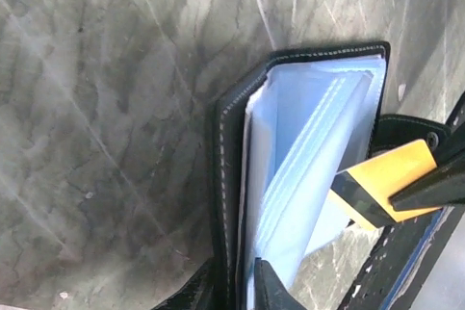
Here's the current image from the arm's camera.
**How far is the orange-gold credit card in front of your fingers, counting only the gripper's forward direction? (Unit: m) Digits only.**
0.064

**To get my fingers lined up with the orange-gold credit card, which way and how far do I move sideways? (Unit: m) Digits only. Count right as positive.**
0.060

